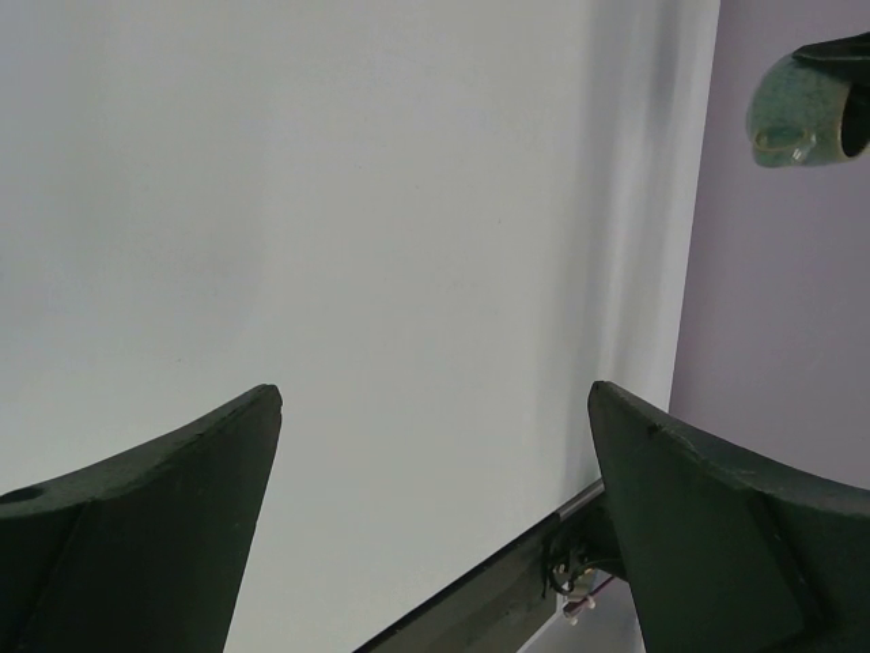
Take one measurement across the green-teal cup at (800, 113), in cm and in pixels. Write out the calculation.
Real size ≈ 9.9 cm
Edges: (788, 58), (812, 165)
Size in the image = √((812 − 788)² + (165 − 58)²) = 110 px
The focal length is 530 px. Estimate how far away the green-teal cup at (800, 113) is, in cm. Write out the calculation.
Depth = focal length × real size / size in the image = 530 × 9.9 / 110 = 47.7 cm
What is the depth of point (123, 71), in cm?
19.7
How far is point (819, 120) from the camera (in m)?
0.462
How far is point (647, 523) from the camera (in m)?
0.106
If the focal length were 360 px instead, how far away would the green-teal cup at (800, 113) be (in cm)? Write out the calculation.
Depth = focal length × real size / size in the image = 360 × 9.9 / 110 = 32.4 cm
